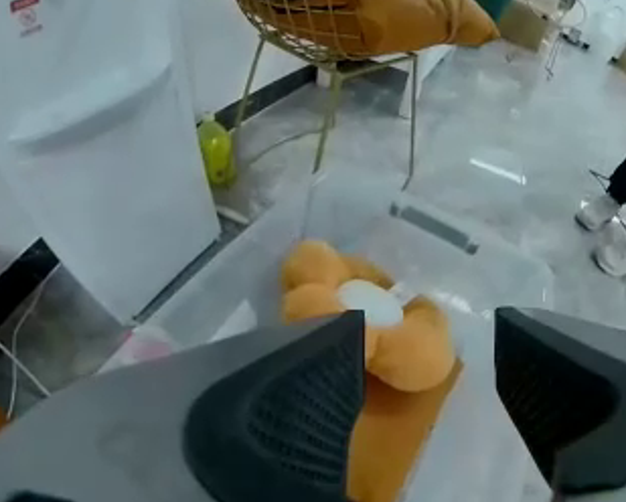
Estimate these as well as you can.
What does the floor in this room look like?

The floor is a shiny, light grey surface that reflects light.

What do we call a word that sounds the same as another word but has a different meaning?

A word like that is called a homophone.

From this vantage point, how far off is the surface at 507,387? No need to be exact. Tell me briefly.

The camera is separated from the surface at 507,387 by 84 millimeters.

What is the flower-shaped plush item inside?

It is inside a clear plastic bin.

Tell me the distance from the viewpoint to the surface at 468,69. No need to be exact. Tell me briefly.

The surface at 468,69 appears at a camera distance of 1528 millimeters.

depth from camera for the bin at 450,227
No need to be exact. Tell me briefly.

The bin at 450,227 is at a depth of 488 millimeters.

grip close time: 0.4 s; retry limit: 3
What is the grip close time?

0.4 s

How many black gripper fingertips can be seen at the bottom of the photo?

Two black gripper fingertips can be seen.

